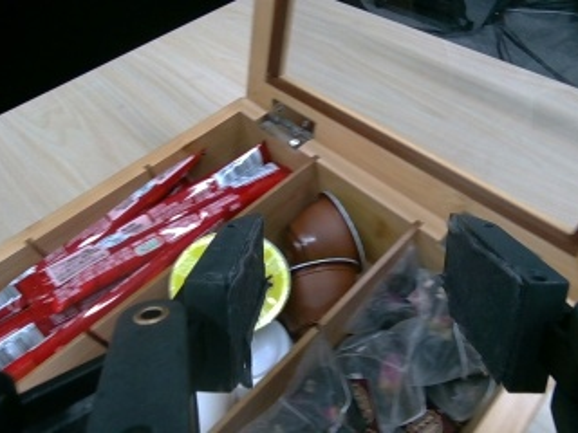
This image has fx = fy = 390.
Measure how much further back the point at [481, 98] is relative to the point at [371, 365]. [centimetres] 20
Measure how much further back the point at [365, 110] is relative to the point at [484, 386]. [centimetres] 20
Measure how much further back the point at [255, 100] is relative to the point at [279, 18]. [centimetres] 4
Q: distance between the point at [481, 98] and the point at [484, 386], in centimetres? 28
